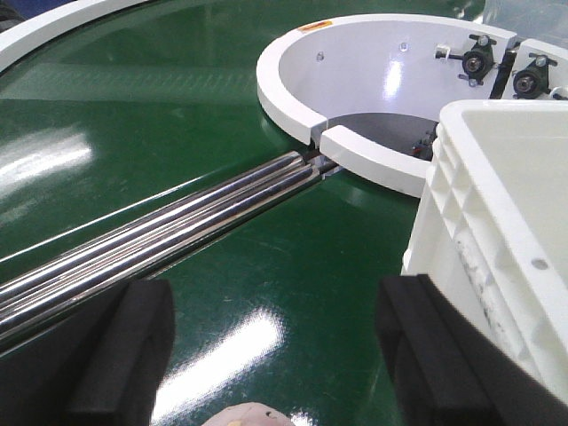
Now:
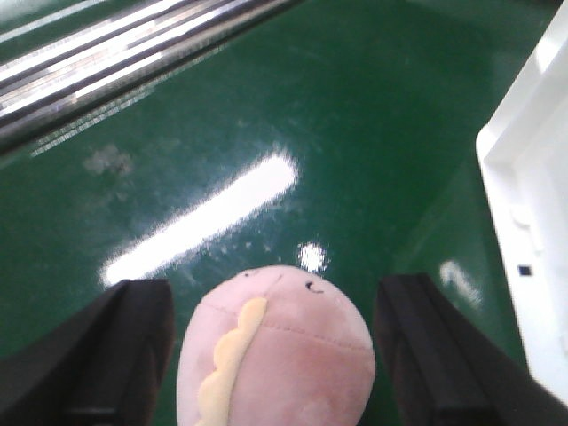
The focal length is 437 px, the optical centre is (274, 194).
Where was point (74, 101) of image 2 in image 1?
[107, 285]
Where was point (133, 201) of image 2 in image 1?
hidden
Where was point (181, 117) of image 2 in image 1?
[184, 295]
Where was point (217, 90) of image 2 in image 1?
[210, 274]
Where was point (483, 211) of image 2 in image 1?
hidden
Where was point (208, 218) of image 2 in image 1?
[202, 372]
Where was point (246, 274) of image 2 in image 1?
[228, 409]
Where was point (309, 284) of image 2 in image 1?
[268, 413]
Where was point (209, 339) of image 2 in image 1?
out of view
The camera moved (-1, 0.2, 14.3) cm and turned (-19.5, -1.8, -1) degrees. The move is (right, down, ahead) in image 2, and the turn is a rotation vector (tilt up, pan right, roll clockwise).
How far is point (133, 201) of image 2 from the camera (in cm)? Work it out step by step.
Match in image 1: hidden, so can't triangulate
Depth by eye: about 28.2 cm
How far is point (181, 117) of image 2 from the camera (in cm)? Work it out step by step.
Match in image 1: (184, 295)
Lens distortion: small
Without the rotation = (184, 295) rotated by (19.5, 1.8, 1) degrees = (199, 143)
Disparity in y = 143 - 117 = 26 px
Pixels from centre = 143 - 194 = -51 px
Depth = (focal length * move down - pixels from centre * move ahead) / disparity = (437 * 0.2 - (-51) * 14.3) / 26 = (87.4 - (-729.3)) / 26 = 816.7 / 26 = 31.4 cm
